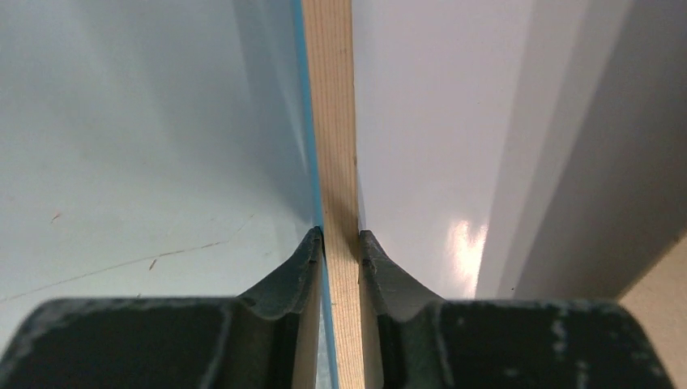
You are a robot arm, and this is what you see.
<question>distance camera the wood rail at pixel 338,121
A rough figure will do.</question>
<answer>12 cm</answer>
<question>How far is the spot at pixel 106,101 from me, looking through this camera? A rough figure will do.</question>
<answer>11 cm</answer>
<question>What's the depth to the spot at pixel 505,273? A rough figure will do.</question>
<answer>20 cm</answer>
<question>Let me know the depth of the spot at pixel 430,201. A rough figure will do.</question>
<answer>16 cm</answer>
